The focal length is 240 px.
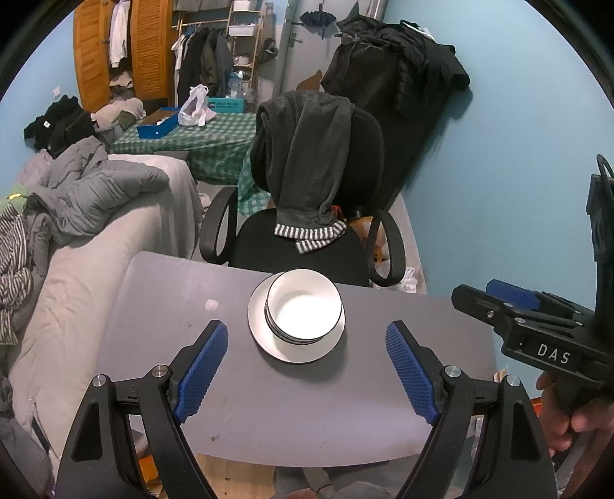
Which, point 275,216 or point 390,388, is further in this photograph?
point 275,216

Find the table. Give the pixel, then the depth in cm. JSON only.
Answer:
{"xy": [184, 307], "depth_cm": 41.1}

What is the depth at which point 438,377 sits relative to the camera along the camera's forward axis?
7.6 centimetres

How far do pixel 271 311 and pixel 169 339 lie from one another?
0.747ft

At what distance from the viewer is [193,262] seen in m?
0.47

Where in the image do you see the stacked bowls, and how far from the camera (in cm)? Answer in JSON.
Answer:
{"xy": [305, 307], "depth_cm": 33.6}

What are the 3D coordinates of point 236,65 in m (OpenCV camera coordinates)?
(-0.575, -1.617, 1.398)

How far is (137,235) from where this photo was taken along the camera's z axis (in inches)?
29.51

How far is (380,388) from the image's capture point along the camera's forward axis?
394 millimetres

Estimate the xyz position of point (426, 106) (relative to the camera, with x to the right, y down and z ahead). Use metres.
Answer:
(0.492, -0.621, 0.715)

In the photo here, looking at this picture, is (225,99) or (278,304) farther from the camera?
(225,99)

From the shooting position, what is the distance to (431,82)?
593mm

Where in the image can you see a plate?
(261,326)

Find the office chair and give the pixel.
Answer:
(291, 263)

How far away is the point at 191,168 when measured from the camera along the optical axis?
54.70 inches

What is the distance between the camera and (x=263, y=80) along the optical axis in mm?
1792

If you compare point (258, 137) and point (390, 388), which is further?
point (258, 137)

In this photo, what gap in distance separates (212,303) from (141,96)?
7.474 feet

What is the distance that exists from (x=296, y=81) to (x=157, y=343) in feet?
9.40

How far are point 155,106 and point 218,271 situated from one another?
2157 mm

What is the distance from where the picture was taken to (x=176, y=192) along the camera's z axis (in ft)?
3.17
